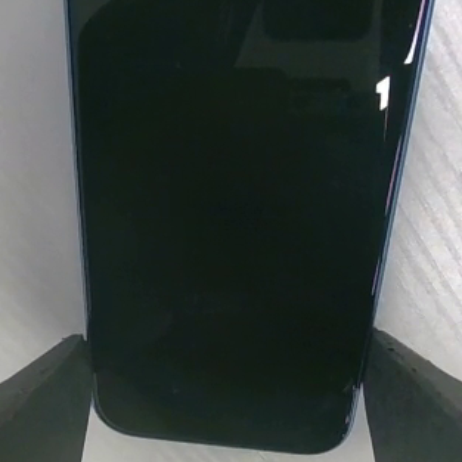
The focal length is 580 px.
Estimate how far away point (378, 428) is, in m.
0.128
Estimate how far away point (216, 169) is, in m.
0.122
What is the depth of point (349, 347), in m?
0.141
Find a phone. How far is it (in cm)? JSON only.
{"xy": [245, 77], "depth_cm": 11.4}
